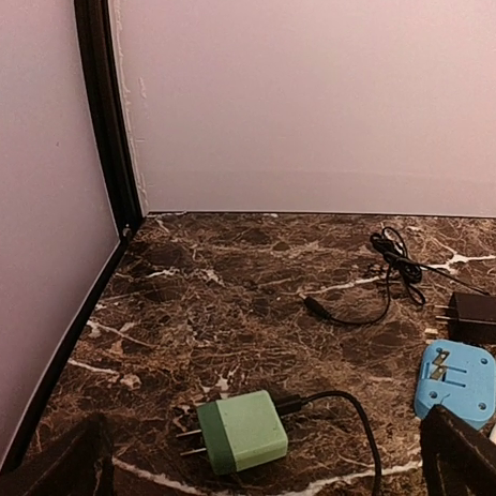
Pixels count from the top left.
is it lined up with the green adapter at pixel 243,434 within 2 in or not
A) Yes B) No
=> B)
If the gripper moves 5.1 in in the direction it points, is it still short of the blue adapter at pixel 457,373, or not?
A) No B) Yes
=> A)
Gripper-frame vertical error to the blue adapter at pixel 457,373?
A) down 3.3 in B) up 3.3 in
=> A)
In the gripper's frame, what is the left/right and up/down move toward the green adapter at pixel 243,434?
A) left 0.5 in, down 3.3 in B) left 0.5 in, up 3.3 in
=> A)
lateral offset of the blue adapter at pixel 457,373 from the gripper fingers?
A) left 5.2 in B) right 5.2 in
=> B)
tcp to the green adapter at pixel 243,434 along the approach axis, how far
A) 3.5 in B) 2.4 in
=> B)
